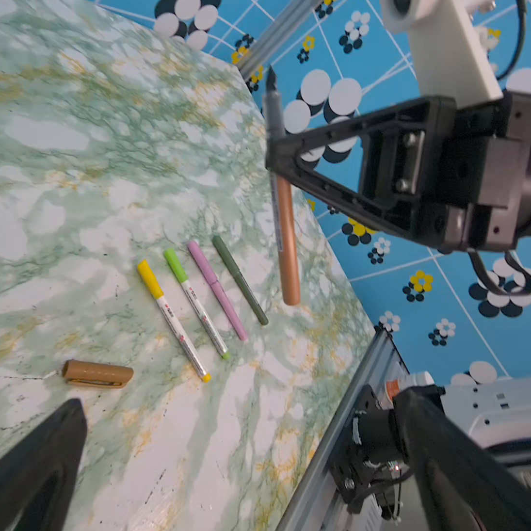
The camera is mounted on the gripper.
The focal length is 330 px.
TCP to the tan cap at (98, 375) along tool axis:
131 millimetres.
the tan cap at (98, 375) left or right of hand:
Left.
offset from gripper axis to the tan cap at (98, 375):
119 millimetres left, 138 millimetres down.
